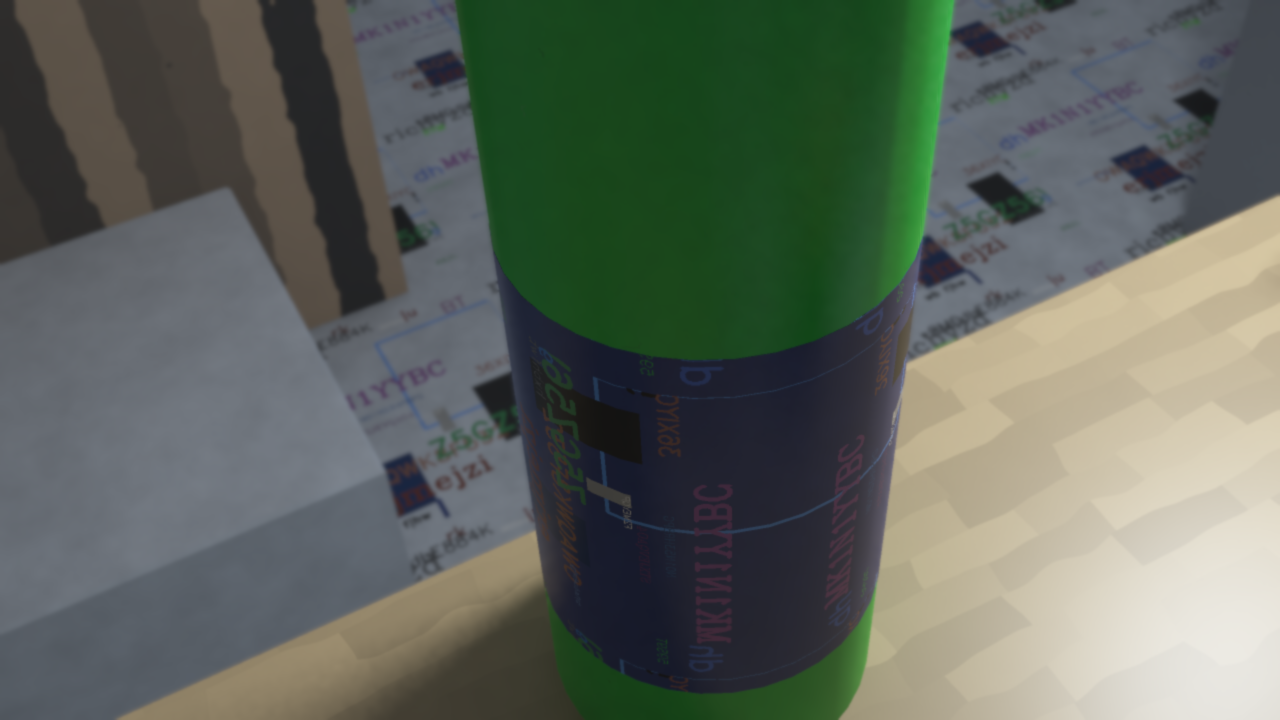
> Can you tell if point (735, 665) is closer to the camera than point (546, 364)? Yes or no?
no
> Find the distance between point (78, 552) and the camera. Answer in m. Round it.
1.3
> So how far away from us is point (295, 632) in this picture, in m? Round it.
1.4
